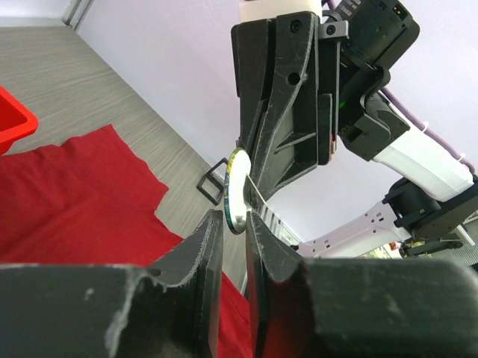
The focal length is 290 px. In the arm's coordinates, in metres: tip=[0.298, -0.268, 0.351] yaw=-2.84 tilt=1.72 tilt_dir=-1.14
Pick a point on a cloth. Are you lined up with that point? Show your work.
Cloth: pixel (82, 199)
Spot straight below the gripper: (233, 216)
Error right in the picture ≈ -0.042 m
Error up in the picture ≈ 0.243 m
Picture right, in the arm's axes = (cos(yaw), sin(yaw)) = (cos(-2.84), sin(-2.84)) = (-0.955, -0.297)
Picture up, in the arm's axes = (-sin(yaw), cos(yaw)) = (0.297, -0.955)
Move = error right * picture right + error up * picture up = -0.042 * (-0.955, -0.297) + 0.243 * (0.297, -0.955) = (0.112, -0.220) m
Goal = tip + move = (0.298, -0.268) + (0.112, -0.220) = (0.410, -0.488) m
Length of the move = sqrt(0.112^2 + (-0.220)^2) = 0.247 m
Lined up (within 0.02 m)? 0.247 >= 0.02, so no
